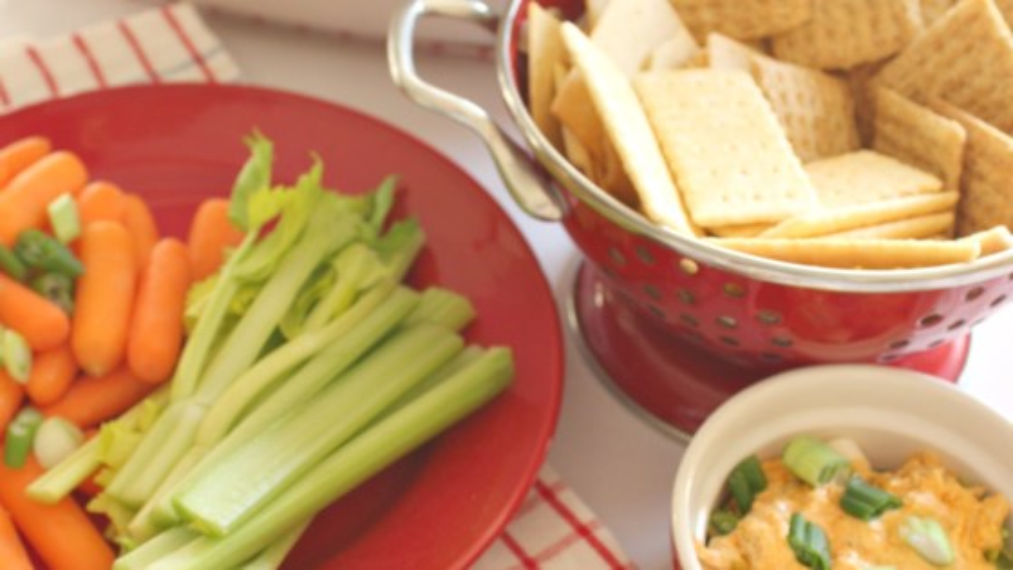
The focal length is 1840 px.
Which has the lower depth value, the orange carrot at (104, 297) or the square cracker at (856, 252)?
The square cracker.
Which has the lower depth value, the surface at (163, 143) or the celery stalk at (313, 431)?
The celery stalk at (313, 431).
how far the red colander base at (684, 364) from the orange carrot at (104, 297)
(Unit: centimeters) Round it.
18 centimeters.
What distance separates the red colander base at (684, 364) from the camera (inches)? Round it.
22 inches.
